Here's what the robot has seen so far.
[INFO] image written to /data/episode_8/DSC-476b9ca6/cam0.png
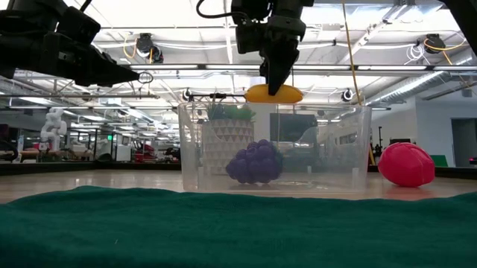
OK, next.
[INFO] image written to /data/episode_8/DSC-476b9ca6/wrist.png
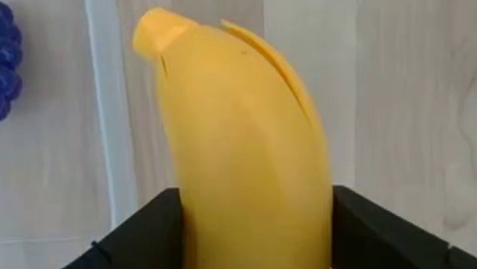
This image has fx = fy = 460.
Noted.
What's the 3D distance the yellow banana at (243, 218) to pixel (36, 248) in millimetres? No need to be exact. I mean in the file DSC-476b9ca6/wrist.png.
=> 217
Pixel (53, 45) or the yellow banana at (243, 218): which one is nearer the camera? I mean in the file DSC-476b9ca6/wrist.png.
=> yellow banana at (243, 218)
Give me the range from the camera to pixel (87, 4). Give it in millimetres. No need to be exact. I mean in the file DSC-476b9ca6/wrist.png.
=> 239
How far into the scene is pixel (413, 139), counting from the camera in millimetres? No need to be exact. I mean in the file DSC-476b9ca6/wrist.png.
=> 248
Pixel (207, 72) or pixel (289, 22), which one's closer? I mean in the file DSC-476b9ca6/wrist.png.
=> pixel (207, 72)
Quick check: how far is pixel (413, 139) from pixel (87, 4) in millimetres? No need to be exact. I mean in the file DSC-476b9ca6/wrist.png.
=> 185
